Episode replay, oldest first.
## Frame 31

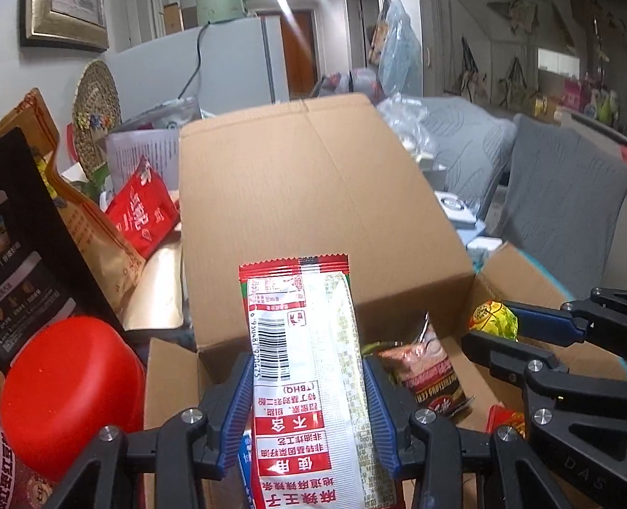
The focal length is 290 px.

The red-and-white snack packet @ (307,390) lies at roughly 105 mm from the camera.
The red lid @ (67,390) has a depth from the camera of 81 mm.
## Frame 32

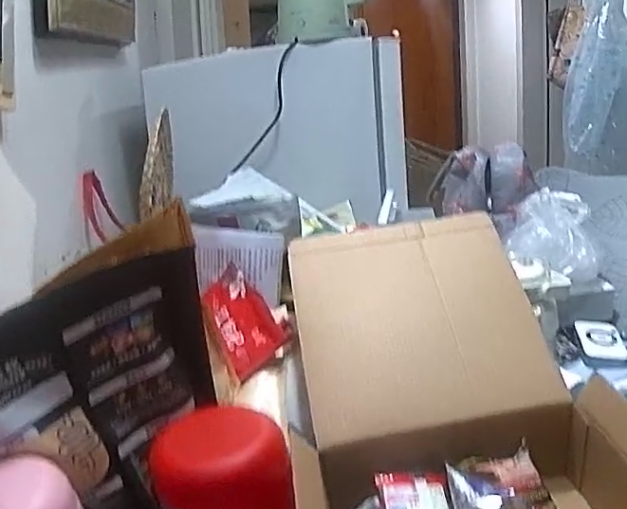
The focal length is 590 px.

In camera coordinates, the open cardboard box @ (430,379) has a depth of 497 mm.
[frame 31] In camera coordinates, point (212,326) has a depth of 184 mm.
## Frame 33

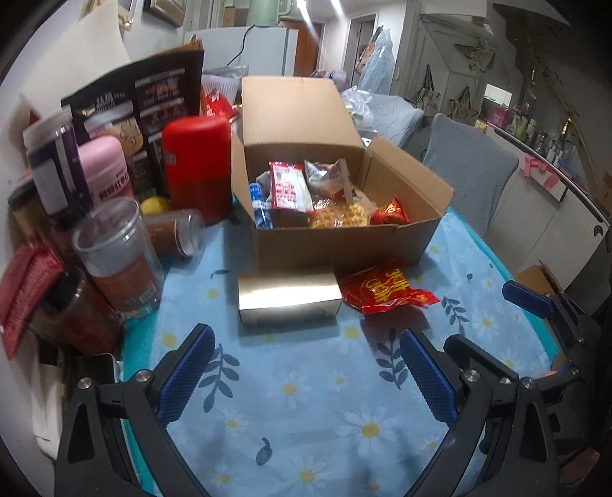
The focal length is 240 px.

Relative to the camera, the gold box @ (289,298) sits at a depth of 219 mm.
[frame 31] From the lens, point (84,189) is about 382 mm away.
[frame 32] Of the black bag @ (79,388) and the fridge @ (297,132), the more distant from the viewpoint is the fridge.
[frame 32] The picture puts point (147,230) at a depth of 456 mm.
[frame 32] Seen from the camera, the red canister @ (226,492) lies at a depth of 353 mm.
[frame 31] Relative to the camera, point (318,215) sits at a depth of 231 mm.
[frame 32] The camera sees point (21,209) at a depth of 604 mm.
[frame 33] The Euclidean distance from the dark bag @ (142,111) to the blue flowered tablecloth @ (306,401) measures 443 mm.
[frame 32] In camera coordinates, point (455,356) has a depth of 511 mm.
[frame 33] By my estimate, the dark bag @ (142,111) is 245 mm from the camera.
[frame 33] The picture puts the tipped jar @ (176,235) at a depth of 242 mm.
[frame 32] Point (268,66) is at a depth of 1092 mm.
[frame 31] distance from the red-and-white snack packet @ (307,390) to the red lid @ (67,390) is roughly 109 mm
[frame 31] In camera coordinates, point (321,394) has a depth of 104 mm.
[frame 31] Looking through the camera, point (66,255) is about 152 mm away.
